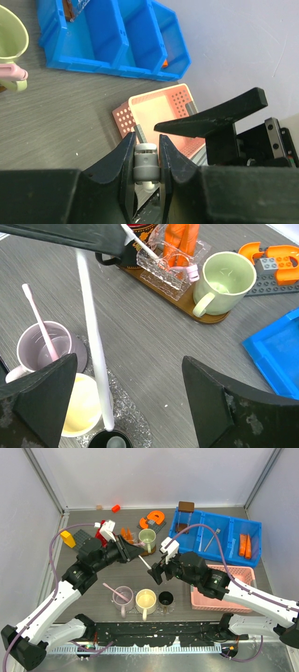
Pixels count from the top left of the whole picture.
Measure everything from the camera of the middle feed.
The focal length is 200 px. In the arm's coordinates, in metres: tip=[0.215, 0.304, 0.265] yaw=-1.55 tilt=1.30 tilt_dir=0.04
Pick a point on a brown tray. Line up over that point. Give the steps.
Brown tray: pixel (181, 303)
Where the gripper would land: (135, 399)
Gap right in the image ≈ 0.095 m
Gap up in the image ≈ 0.185 m
Image right, in the arm's axes = (cos(yaw), sin(yaw)) = (cos(-1.55), sin(-1.55)) = (0.021, -1.000)
Image up, in the arm's axes = (-sin(yaw), cos(yaw)) = (1.000, 0.021)
Move = gap right × image right + gap up × image up = 0.095 × (0.021, -1.000) + 0.185 × (1.000, 0.021) = (0.187, -0.091) m
Goal = tip + move = (0.215, 0.304) + (0.187, -0.091) = (0.402, 0.213) m
Length of the move = √(0.187² + (-0.091)²) = 0.208 m
Lined up before the move (within 0.02 m)? 0.208 ≥ 0.02, so no
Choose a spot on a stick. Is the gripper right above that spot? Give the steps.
Stick: pixel (94, 331)
Where the gripper would land: (135, 399)
Gap right in the image ≈ -0.023 m
Gap up in the image ≈ 0.014 m
Image right, in the arm's axes = (cos(yaw), sin(yaw)) = (cos(-1.55), sin(-1.55)) = (0.021, -1.000)
Image up, in the arm's axes = (-sin(yaw), cos(yaw)) = (1.000, 0.021)
Move = gap right × image right + gap up × image up = -0.023 × (0.021, -1.000) + 0.014 × (1.000, 0.021) = (0.014, 0.023) m
Goal = tip + move = (0.215, 0.304) + (0.014, 0.023) = (0.229, 0.327) m
Length of the move = √(0.014² + 0.023²) = 0.027 m
Lined up (within 0.02 m)? 0.027 ≥ 0.02, so no
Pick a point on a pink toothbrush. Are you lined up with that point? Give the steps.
Pink toothbrush: pixel (41, 327)
Where the gripper would land: (135, 399)
Gap right in the image ≈ -0.154 m
Gap up in the image ≈ 0.103 m
Image right, in the arm's axes = (cos(yaw), sin(yaw)) = (cos(-1.55), sin(-1.55)) = (0.021, -1.000)
Image up, in the arm's axes = (-sin(yaw), cos(yaw)) = (1.000, 0.021)
Move = gap right × image right + gap up × image up = -0.154 × (0.021, -1.000) + 0.103 × (1.000, 0.021) = (0.100, 0.156) m
Goal = tip + move = (0.215, 0.304) + (0.100, 0.156) = (0.315, 0.460) m
Length of the move = √(0.100² + 0.156²) = 0.185 m
Lined up (within 0.02 m)? 0.185 ≥ 0.02, so no
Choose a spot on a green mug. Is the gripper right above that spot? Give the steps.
Green mug: pixel (224, 280)
Where the gripper would land: (135, 399)
Gap right in the image ≈ 0.177 m
Gap up in the image ≈ 0.216 m
Image right, in the arm's axes = (cos(yaw), sin(yaw)) = (cos(-1.55), sin(-1.55)) = (0.021, -1.000)
Image up, in the arm's axes = (-sin(yaw), cos(yaw)) = (1.000, 0.021)
Move = gap right × image right + gap up × image up = 0.177 × (0.021, -1.000) + 0.216 × (1.000, 0.021) = (0.220, -0.172) m
Goal = tip + move = (0.215, 0.304) + (0.220, -0.172) = (0.435, 0.132) m
Length of the move = √(0.220² + (-0.172)²) = 0.279 m
Lined up (within 0.02 m)? 0.279 ≥ 0.02, so no
